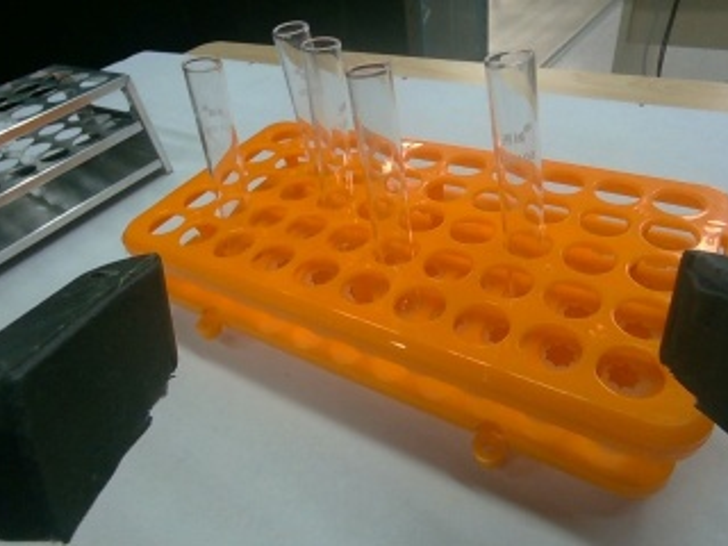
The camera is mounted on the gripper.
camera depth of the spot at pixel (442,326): 15.9 centimetres
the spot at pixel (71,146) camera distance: 33.1 centimetres
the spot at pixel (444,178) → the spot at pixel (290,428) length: 12.7 centimetres
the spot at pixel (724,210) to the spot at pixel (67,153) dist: 36.6 centimetres
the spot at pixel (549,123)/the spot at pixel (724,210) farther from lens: the spot at pixel (549,123)
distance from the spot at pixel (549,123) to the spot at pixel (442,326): 24.8 centimetres
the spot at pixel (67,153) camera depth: 32.8 centimetres
